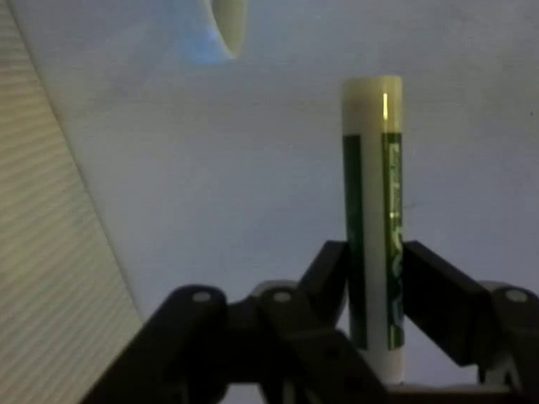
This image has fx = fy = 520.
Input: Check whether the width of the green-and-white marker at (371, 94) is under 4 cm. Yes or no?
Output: Yes.
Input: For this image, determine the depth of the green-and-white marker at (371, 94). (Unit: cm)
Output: Approx. 14.5 cm.
